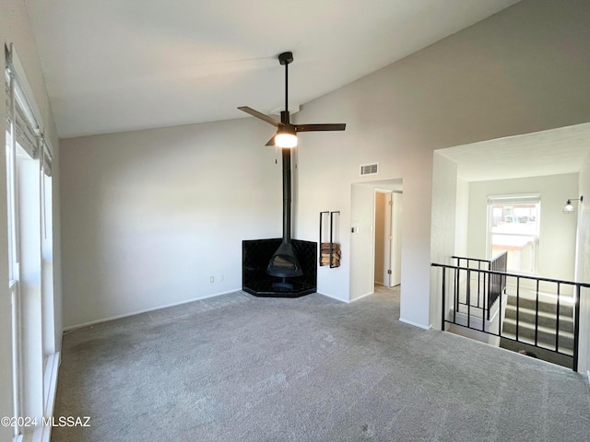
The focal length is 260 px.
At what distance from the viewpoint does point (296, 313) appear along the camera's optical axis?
4.04m

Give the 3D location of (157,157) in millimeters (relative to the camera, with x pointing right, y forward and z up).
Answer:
(-2170, 4094, 1009)

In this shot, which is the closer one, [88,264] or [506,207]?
[88,264]

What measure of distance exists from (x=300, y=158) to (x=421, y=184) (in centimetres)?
257

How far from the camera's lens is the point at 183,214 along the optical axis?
14.4 feet

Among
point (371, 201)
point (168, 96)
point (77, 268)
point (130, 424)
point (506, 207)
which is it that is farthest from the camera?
point (506, 207)

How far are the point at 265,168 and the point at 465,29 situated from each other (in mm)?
3647

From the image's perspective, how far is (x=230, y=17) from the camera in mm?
2014

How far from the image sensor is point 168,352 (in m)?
2.93

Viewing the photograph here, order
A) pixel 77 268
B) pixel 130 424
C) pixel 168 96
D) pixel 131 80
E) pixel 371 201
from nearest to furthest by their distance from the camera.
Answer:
pixel 130 424 → pixel 131 80 → pixel 168 96 → pixel 77 268 → pixel 371 201

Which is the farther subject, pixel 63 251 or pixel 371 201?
pixel 371 201

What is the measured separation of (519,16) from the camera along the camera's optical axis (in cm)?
265

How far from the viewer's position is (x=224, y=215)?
15.9 ft

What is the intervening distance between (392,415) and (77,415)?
2.43 metres

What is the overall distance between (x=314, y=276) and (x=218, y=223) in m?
2.14

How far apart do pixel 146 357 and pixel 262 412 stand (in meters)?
1.56

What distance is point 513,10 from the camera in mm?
2688

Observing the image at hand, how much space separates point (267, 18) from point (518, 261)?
7.01m

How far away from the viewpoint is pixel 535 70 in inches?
101

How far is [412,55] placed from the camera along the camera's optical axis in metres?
3.53

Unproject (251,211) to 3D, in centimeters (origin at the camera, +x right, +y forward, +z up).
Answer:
(-87, 518, 19)

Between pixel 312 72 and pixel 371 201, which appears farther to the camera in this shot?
pixel 371 201

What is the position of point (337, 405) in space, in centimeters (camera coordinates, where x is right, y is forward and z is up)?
(35, 211, -150)
